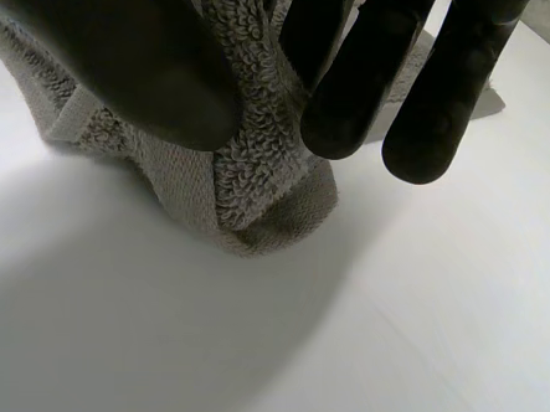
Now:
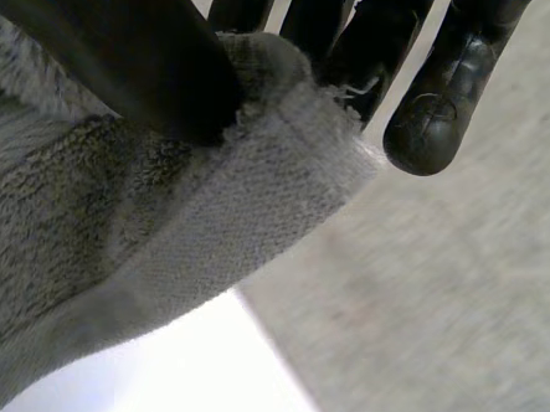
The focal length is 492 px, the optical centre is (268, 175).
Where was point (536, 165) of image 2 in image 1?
out of view
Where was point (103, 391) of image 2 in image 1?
[528, 115]
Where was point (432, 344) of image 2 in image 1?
out of view
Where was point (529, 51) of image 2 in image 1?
out of view
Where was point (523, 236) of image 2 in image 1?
out of view
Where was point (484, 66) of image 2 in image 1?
on the gripper
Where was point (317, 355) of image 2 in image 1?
out of view
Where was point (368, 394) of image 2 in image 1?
out of view
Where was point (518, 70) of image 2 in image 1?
out of view
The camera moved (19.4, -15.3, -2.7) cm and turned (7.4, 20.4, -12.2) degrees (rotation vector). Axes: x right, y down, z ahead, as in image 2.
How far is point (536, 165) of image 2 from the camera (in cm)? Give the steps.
Same point in image 1: out of view, so can't triangulate
Depth ≈ 54.1 cm
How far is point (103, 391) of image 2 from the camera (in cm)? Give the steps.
Same point in image 1: (528, 115)
Lens distortion: small
Corrected for the turn = (528, 115) rotated by (-7.4, -20.4, 12.2) degrees = (333, 215)
Parallax in x = 333 − 103 = 230 px
Pixels from centre = 333 − 268 = 65 px
Depth = (focal length × move right − pixels from centre × move ahead) / parallax = (492 × 19.4 − 65 × (-2.7)) / 230 = (9544.8 − (-175.5)) / 230 = 9720.3 / 230 = 42.3 cm
